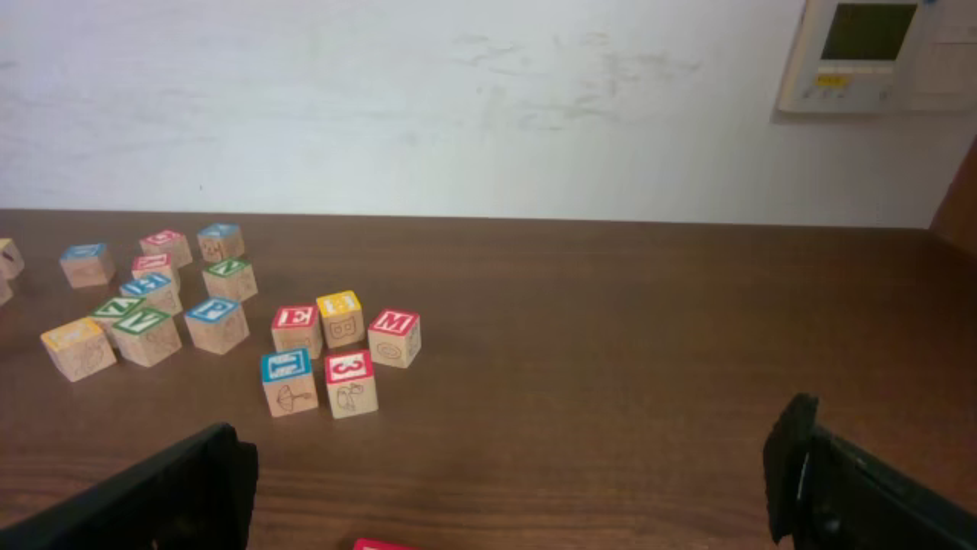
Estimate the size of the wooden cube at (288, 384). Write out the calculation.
Actual span ≈ 4.0 cm
Endpoints: (282, 353), (294, 411)
Span in pixels = √((294 − 282)² + (411 − 353)²) = 59 px
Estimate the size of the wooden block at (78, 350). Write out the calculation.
Actual span ≈ 3.9 cm
Endpoints: (67, 324), (89, 373)
Span in pixels = √((89 − 67)² + (373 − 324)²) = 54 px
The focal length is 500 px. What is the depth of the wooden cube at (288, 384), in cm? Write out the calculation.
Distance = focal length × actual span ÷ span in pixels = 500 × 4.0 ÷ 59 = 33.9 cm
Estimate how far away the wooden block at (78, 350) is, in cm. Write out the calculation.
Distance = focal length × actual span ÷ span in pixels = 500 × 3.9 ÷ 54 = 36.1 cm
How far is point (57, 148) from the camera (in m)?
0.59
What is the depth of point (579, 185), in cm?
61.0
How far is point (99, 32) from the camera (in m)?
0.53
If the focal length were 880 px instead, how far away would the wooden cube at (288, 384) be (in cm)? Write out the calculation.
Distance = focal length × actual span ÷ span in pixels = 880 × 4.0 ÷ 59 = 59.7 cm
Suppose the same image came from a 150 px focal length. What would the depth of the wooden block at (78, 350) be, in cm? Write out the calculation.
Distance = focal length × actual span ÷ span in pixels = 150 × 3.9 ÷ 54 = 10.8 cm
